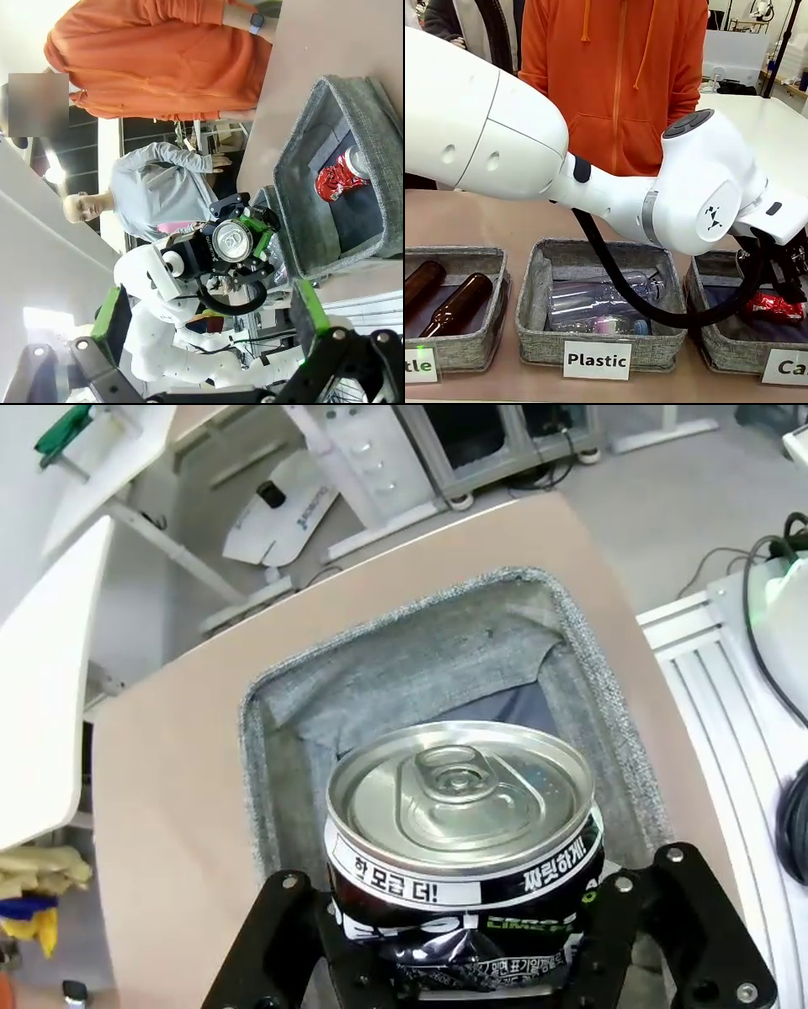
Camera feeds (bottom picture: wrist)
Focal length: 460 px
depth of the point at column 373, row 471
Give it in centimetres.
114.0 cm
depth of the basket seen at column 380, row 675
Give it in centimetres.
32.8 cm
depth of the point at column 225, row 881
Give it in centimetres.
35.5 cm
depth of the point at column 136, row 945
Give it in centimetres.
37.0 cm
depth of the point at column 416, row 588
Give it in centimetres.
37.6 cm
